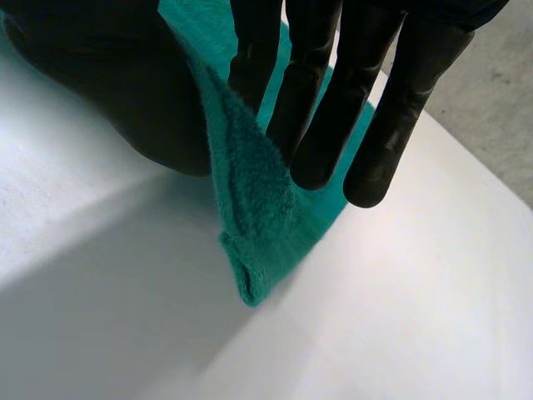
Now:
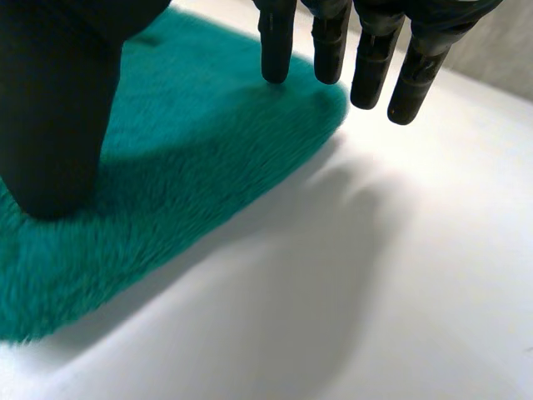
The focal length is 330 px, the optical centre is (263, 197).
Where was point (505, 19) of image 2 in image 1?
out of view
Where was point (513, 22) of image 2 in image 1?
out of view
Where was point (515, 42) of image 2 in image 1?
out of view
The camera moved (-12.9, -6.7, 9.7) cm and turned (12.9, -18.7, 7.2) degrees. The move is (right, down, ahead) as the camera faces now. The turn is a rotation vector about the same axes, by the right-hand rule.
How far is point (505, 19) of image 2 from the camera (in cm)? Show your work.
Same point in image 1: out of view, so can't triangulate
Estimated depth ≈ 49.6 cm
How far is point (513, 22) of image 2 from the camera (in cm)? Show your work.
Same point in image 1: out of view, so can't triangulate
Estimated depth ≈ 49.1 cm
